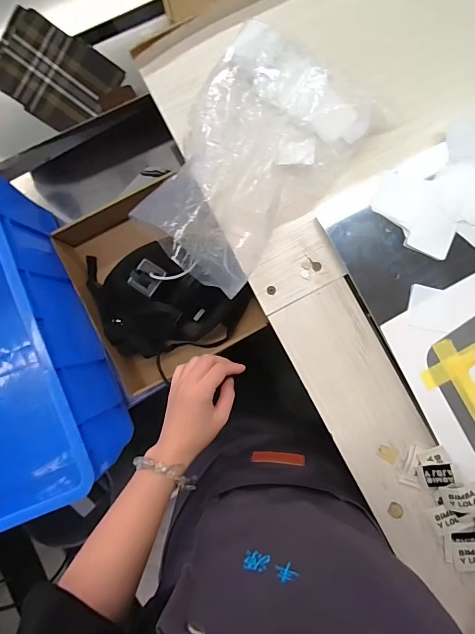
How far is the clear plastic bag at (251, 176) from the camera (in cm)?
46.9
